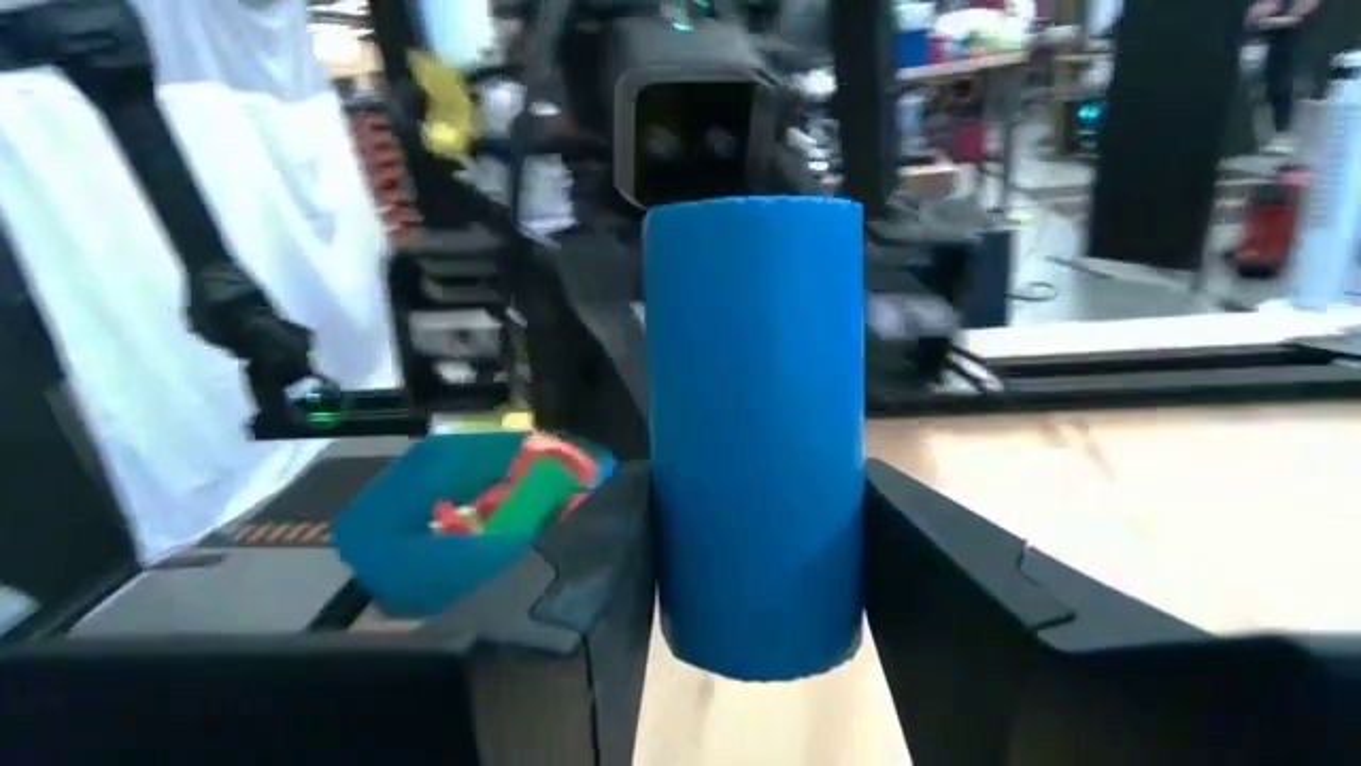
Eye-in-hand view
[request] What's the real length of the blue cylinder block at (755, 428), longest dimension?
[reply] 5.8 centimetres
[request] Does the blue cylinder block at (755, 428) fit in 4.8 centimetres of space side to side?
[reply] Yes
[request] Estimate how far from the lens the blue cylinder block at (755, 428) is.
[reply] 8.1 centimetres
